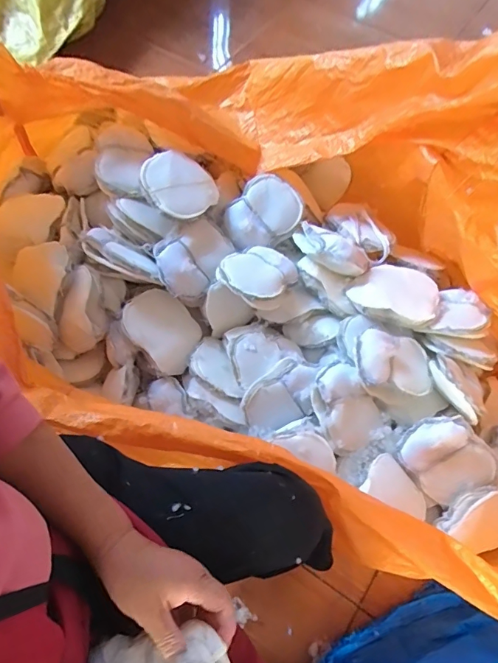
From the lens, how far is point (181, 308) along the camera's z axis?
3.095ft

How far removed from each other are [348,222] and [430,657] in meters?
0.897

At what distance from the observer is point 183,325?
0.921 meters

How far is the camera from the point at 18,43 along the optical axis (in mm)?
1408

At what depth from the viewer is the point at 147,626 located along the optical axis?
33.2 cm

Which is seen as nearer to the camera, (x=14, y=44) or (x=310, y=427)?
(x=310, y=427)

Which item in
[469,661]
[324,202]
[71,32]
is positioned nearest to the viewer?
[469,661]

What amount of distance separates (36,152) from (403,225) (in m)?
0.972

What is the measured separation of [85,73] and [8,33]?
2.224 ft

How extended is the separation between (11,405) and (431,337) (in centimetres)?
80.1

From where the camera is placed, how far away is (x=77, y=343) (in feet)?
2.856

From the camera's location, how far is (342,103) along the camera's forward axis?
950 millimetres

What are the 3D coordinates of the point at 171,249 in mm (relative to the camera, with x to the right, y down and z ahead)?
(-159, -158, 901)

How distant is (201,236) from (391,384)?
1.592ft

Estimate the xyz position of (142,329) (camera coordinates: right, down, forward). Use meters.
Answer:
(-0.217, 0.001, 0.868)

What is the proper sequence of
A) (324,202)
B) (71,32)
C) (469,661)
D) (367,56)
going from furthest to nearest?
(71,32) → (324,202) → (367,56) → (469,661)

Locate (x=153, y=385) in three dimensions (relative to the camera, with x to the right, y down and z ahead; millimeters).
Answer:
(-201, 117, 890)

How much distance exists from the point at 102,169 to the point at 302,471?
2.359 feet

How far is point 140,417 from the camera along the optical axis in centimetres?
62.2

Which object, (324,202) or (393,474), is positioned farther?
(324,202)

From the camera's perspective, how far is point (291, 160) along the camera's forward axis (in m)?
1.010

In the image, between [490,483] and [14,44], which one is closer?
[490,483]

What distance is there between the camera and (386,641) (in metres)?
0.763
